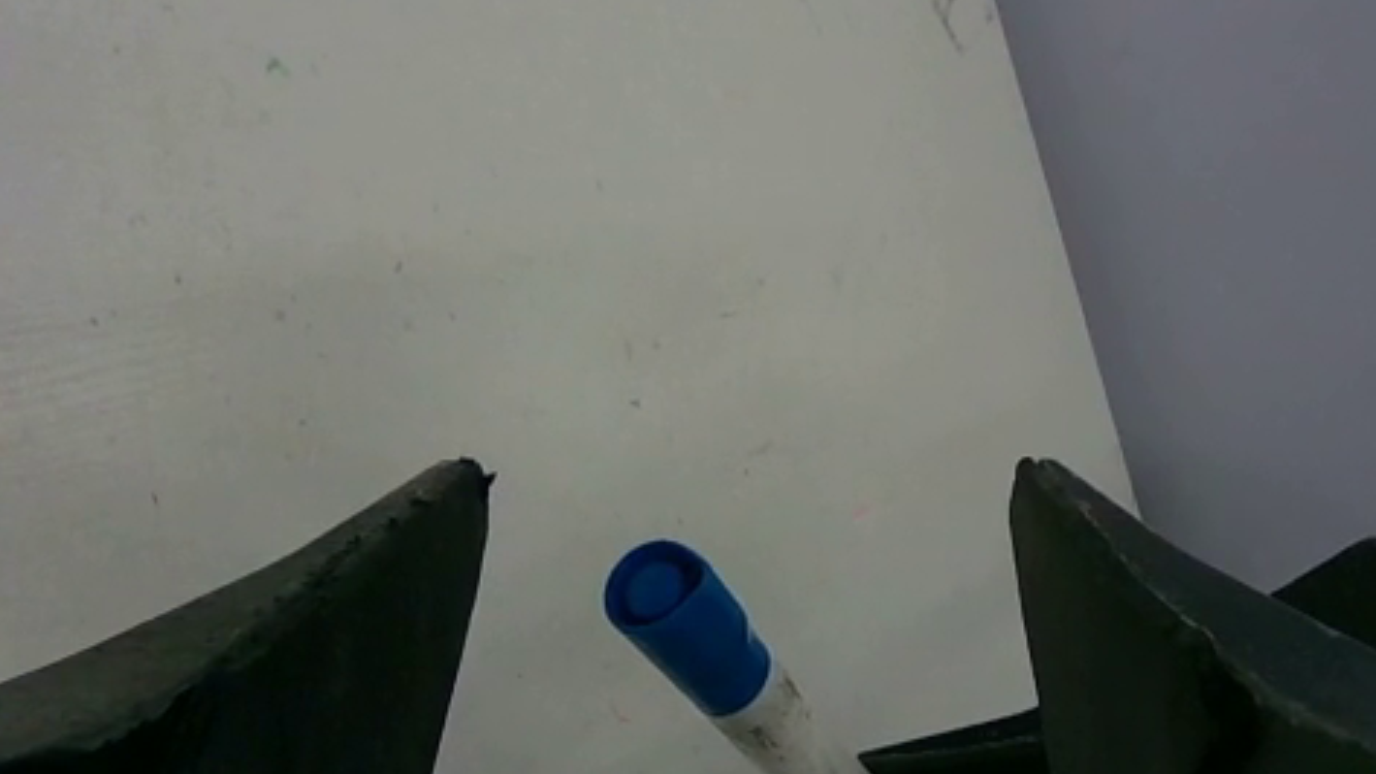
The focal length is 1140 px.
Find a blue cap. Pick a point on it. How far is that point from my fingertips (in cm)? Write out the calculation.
Where the fingertips would meet: at (761, 467), depth ≈ 14.8 cm
Blue cap: at (673, 606), depth ≈ 16.0 cm
Ahead = object depth − fingertip depth = 16.0 − 14.8 = 1.2 cm
Right of the fingertips ≈ -1.3 cm
Down from the fingertips ≈ 2.2 cm
Distance = √(ahead² + right² + down²) = √(1.2² + (-1.3)² + 2.2²) = 2.8 cm
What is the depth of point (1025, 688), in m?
0.609
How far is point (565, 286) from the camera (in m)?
0.414
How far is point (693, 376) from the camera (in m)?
0.459
